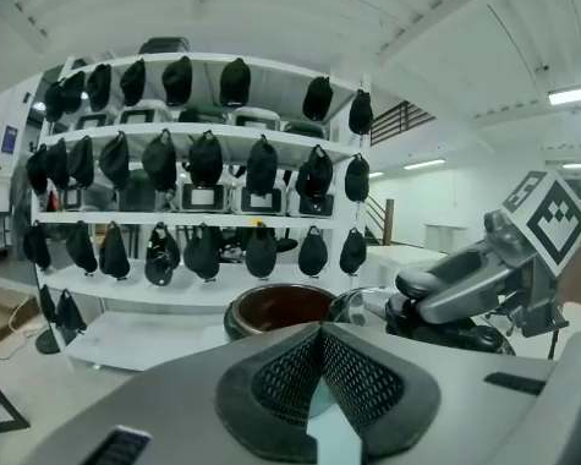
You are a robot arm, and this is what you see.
farthest of point (428, 230) and point (235, 230) ... Point (428, 230).
farthest of the open pressure cooker pot located at (283, 307) and point (481, 195) ... Point (481, 195).
farthest of point (284, 154) and point (219, 228) ... Point (219, 228).
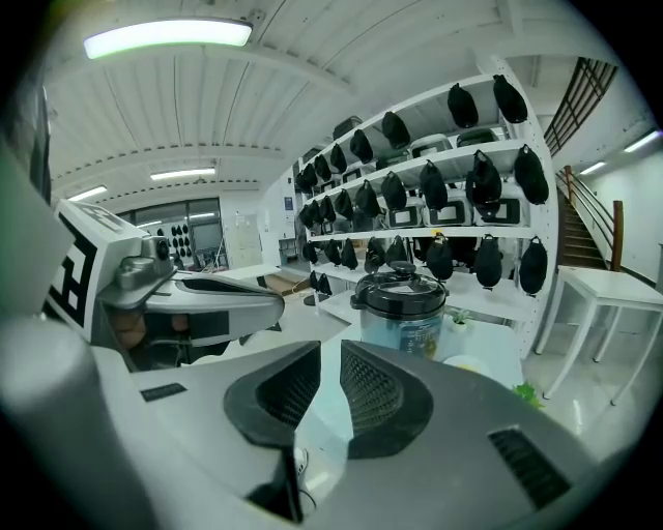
farthest of point (391, 128) and the cooker located at (401, 312) ... Point (391, 128).
farthest of point (440, 281) and point (253, 261) ... Point (253, 261).
farthest of point (253, 272) and point (380, 164) ... Point (253, 272).
